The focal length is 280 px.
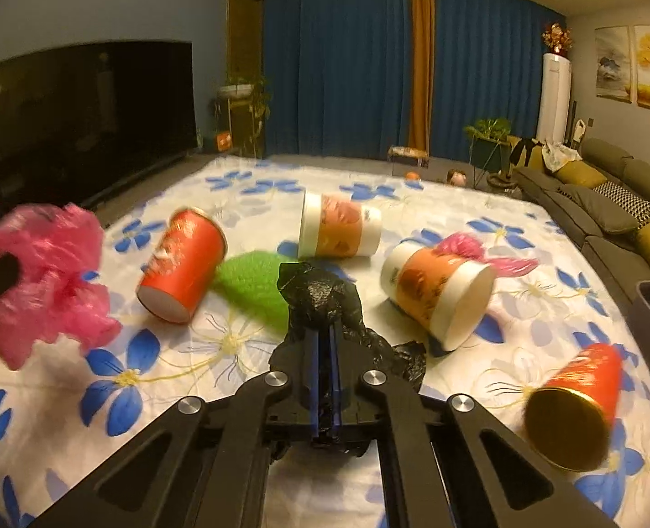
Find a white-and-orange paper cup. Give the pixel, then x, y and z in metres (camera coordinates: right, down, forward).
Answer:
(340, 231), at (0.015, -0.032, 0.277)

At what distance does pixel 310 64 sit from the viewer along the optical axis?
2655 millimetres

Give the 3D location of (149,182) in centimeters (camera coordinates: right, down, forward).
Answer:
(-104.8, -48.0, 139.8)

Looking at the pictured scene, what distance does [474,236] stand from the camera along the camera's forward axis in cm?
36.1

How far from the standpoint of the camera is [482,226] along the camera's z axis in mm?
389

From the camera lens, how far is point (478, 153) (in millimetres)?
1099

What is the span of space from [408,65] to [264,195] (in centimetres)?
302.6

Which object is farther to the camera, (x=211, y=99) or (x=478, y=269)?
(x=211, y=99)

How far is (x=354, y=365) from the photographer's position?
0.283 feet

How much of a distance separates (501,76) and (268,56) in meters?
2.75

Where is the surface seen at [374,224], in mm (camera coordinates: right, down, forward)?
(51, -40, 284)

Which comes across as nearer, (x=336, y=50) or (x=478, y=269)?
(x=478, y=269)

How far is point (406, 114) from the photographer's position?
2773mm

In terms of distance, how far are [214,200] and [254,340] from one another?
1.050ft

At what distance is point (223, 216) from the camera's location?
398mm

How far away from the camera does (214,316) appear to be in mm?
234

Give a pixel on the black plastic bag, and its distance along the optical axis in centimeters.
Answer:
(324, 295), 11.1 centimeters

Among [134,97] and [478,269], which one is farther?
[134,97]

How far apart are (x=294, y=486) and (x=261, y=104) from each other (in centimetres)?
250.9

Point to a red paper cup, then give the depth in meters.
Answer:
(183, 267), 0.208 meters
